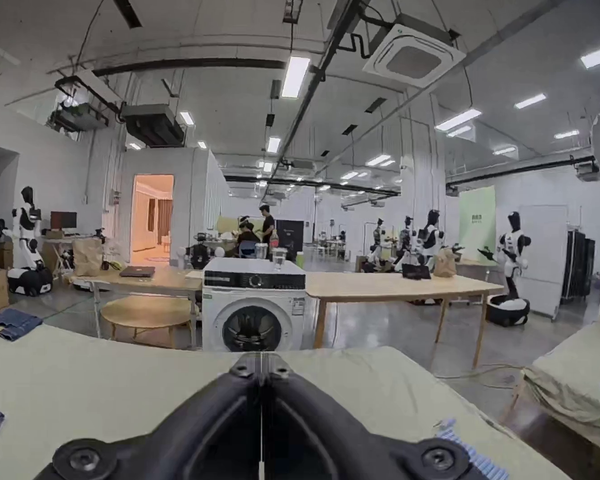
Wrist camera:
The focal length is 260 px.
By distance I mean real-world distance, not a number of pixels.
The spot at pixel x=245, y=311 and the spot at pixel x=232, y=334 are 0.17 m apart.
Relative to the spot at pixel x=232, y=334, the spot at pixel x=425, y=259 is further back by 2.64 m.
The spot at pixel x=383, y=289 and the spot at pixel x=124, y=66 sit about 4.64 m from each other.
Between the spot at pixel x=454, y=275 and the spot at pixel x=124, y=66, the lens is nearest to the spot at pixel x=454, y=275.
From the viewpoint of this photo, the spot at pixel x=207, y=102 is 6.96 m away.
